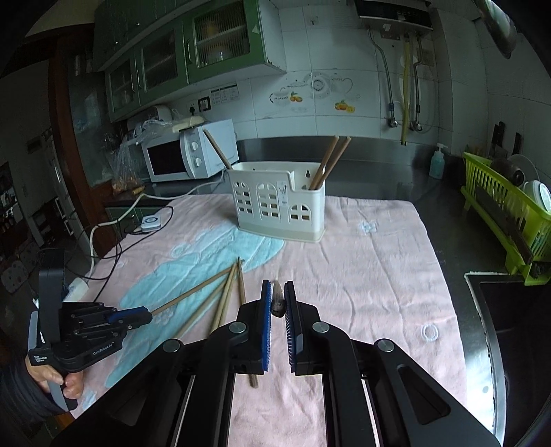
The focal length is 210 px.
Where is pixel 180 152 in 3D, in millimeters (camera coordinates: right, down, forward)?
(-438, -379, 869)

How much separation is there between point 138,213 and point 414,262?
115.0 cm

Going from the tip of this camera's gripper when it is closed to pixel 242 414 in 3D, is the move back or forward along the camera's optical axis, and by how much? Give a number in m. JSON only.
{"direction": "forward", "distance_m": 0.037}

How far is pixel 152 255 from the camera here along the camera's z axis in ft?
1.422

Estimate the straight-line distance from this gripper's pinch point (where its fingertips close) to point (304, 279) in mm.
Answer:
216

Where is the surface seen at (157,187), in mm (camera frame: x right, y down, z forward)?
(-611, -240, 966)

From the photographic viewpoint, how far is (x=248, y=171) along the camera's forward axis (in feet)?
1.272

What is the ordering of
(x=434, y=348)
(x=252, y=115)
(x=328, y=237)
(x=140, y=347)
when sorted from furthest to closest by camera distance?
(x=252, y=115) > (x=328, y=237) > (x=140, y=347) > (x=434, y=348)

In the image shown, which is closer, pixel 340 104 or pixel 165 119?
pixel 340 104

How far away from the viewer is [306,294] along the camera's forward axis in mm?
308

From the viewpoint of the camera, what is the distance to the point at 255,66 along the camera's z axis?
0.635 meters

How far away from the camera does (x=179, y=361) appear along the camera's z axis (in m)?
0.059

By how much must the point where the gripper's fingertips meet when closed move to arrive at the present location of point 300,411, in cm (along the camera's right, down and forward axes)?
(2.6, 15.3, 3.7)

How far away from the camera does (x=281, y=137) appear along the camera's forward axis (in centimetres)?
104.9

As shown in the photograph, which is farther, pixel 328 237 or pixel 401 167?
pixel 401 167

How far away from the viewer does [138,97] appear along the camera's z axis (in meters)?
0.793

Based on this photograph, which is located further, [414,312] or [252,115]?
[252,115]

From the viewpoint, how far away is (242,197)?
1.430 ft

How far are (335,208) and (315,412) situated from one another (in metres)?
0.453

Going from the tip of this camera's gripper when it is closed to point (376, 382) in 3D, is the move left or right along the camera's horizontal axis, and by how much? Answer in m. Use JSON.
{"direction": "right", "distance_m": 0.035}

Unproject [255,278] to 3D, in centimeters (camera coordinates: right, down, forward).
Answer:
(-3.3, 7.5, 35.0)

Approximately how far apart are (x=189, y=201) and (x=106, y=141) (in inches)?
44.69

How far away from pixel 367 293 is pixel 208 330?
0.790 ft

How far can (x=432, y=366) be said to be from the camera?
16.8 cm

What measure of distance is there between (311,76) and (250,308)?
1.114 meters

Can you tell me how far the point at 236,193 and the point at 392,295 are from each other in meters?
0.357

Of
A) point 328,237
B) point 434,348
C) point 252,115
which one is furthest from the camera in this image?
point 252,115
